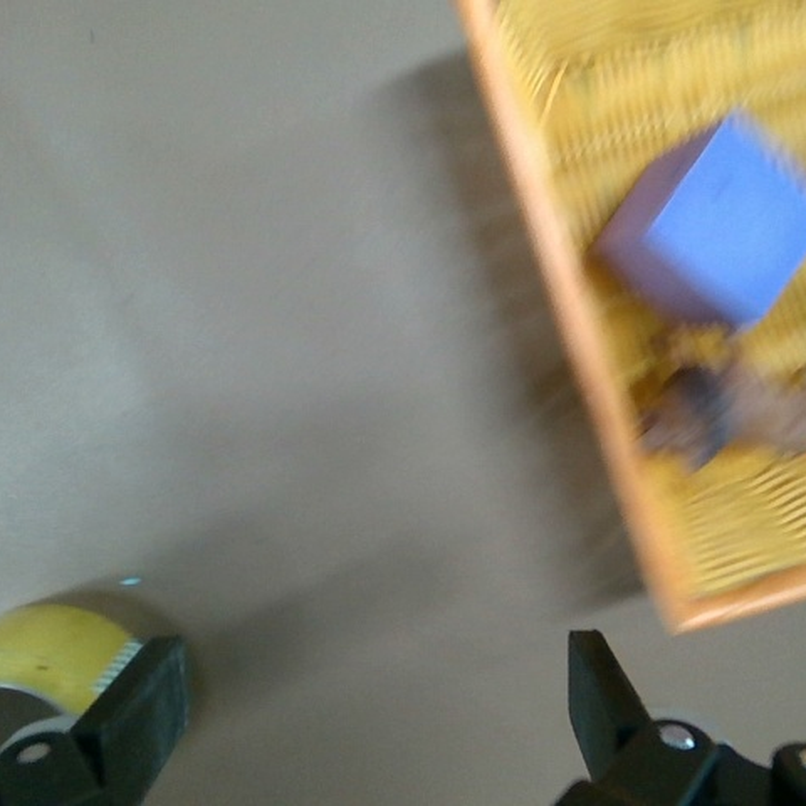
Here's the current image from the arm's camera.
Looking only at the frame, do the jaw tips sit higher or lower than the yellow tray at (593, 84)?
Lower

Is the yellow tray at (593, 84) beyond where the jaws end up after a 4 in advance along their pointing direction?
Yes

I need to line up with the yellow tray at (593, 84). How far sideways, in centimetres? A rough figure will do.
9 cm right

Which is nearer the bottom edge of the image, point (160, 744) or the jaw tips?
Point (160, 744)

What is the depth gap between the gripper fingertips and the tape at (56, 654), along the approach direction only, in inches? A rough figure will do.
4 in

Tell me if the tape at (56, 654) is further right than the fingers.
No

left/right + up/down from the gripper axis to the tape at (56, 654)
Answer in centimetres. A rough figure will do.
15 cm left; 6 cm down

